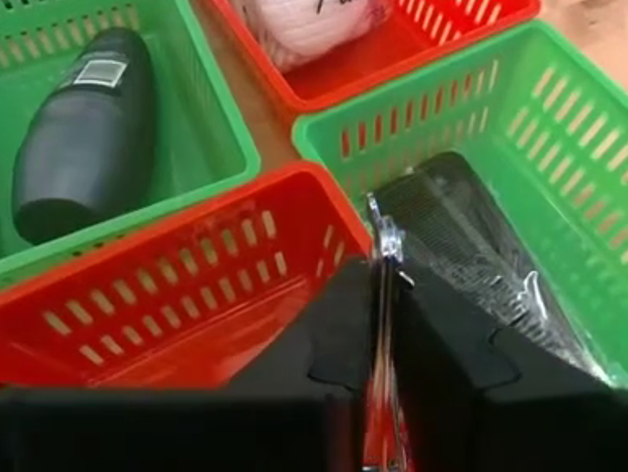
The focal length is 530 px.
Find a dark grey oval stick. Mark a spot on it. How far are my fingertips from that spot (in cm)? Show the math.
Where the fingertips would meet: at (386, 275), depth ≈ 11.0 cm
Dark grey oval stick: at (85, 152), depth ≈ 18.4 cm
Ahead = object depth − fingertip depth = 18.4 − 11.0 = 7.4 cm
Right of the fingertips ≈ -9.8 cm
Down from the fingertips ≈ -3.0 cm
Straight-line distance = √(ahead² + right² + down²) = √(7.4² + (-9.8)² + (-3.0)²) = 12.6 cm
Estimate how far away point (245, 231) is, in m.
0.17
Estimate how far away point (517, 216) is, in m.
0.22
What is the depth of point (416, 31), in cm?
27.3
